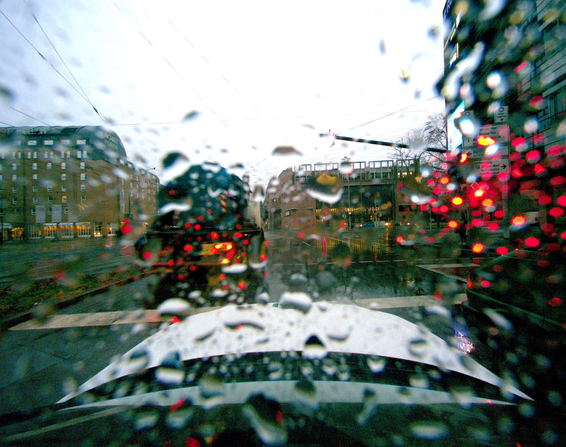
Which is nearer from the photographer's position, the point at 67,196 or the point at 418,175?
the point at 418,175

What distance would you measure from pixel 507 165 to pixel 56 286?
19840mm

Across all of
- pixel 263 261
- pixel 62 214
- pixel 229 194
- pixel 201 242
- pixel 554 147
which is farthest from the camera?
pixel 62 214

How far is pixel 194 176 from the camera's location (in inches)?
231

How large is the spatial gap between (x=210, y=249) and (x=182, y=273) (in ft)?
2.83

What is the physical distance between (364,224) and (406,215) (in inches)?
1026

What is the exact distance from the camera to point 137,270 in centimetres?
527

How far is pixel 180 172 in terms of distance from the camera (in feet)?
19.9

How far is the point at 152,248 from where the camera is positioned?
5.47 m

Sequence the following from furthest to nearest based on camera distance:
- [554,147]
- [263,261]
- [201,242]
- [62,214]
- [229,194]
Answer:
1. [62,214]
2. [554,147]
3. [263,261]
4. [229,194]
5. [201,242]

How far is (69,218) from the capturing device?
158 ft

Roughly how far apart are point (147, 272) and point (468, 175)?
15.9 m

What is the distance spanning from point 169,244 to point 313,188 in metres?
62.7

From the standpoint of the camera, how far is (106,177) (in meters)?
54.1

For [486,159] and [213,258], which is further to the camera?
[486,159]

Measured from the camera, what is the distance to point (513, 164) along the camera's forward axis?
11.4 m

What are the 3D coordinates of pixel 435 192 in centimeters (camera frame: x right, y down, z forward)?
(932, -185, 1326)

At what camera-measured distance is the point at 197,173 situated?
598 cm

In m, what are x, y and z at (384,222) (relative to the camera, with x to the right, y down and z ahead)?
(19.87, 0.10, 43.06)

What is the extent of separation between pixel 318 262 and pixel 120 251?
6.12m

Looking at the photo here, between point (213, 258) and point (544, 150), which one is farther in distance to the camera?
point (544, 150)

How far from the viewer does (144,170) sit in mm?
5813

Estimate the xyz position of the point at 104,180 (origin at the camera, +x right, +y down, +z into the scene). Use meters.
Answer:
(-45.88, -10.38, 53.24)
